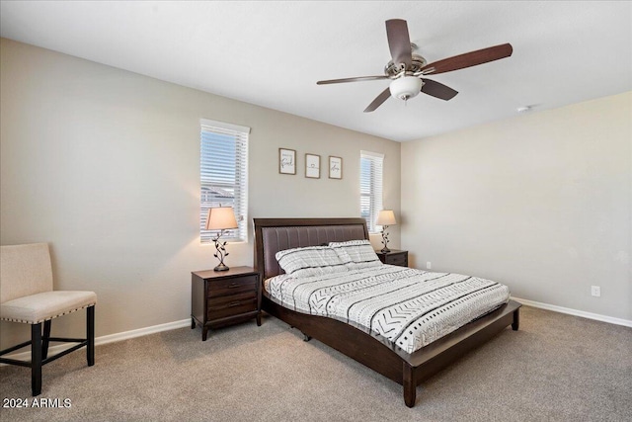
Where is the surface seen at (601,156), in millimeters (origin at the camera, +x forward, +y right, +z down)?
(3639, 3499, -665)

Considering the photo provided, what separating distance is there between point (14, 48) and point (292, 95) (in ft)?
8.27

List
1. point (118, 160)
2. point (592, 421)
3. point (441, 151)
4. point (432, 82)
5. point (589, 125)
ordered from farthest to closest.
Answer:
point (441, 151)
point (589, 125)
point (118, 160)
point (432, 82)
point (592, 421)

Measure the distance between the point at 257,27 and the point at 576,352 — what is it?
3966mm

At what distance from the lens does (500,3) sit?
203 centimetres

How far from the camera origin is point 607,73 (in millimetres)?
3000

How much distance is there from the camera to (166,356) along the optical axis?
2643 millimetres

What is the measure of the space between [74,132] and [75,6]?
1.12 metres

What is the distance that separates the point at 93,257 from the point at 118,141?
1152 mm

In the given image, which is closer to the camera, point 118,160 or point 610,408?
point 610,408

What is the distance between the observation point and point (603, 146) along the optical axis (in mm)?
3625

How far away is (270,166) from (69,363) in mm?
2835

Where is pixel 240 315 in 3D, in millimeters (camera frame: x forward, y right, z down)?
(3215, -817, 1132)

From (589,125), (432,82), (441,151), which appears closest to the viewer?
(432,82)

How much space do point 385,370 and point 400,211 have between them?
4.09 metres

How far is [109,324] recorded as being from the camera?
2.90 meters

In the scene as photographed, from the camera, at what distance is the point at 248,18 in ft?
7.21

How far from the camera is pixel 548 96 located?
356 centimetres

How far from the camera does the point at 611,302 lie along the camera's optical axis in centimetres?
356

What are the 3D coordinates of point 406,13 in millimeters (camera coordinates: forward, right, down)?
(2137, 649, -1420)

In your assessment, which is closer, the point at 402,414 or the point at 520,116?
the point at 402,414

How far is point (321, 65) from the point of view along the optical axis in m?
2.88

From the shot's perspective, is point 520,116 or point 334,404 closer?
point 334,404
